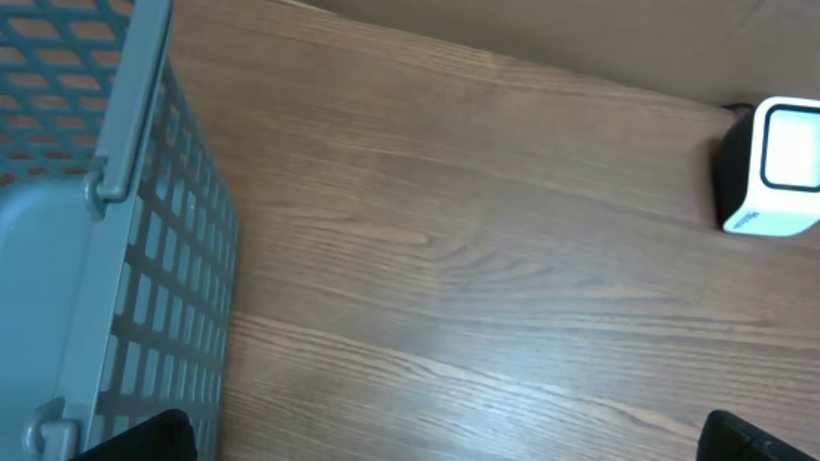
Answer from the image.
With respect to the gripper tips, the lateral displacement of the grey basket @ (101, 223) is 14.7 centimetres to the left.
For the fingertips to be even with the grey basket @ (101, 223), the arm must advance 12.5 centimetres.
